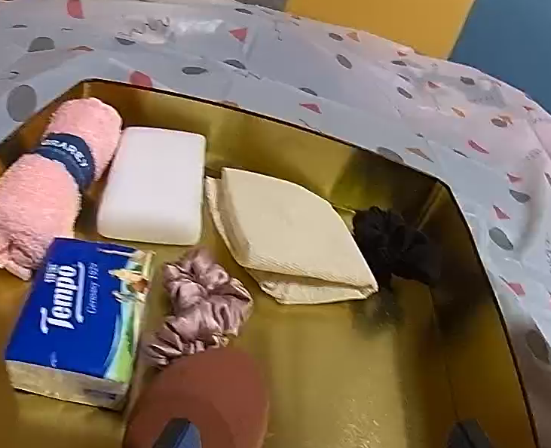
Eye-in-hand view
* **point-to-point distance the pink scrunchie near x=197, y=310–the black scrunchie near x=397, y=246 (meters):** 0.136
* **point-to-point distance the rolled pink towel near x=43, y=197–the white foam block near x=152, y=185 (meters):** 0.068
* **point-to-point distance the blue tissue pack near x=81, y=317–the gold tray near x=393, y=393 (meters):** 0.159
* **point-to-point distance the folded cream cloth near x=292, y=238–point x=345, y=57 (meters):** 0.512
